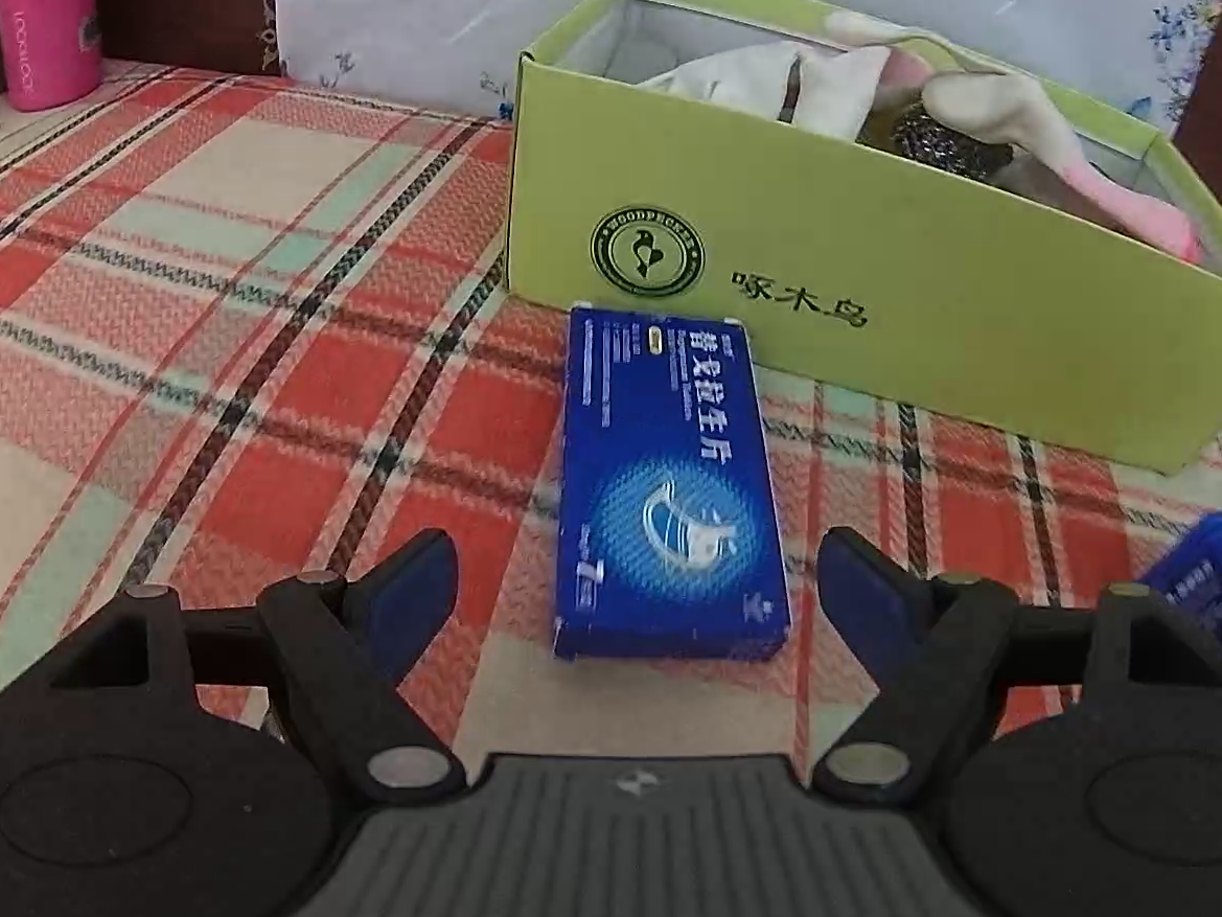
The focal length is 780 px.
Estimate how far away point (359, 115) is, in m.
0.356
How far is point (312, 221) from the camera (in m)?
0.282
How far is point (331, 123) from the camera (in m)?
0.345
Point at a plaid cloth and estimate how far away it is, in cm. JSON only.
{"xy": [203, 335], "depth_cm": 22.9}
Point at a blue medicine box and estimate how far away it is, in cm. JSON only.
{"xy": [667, 566], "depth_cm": 18.0}
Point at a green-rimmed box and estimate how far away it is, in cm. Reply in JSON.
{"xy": [865, 269], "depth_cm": 23.0}
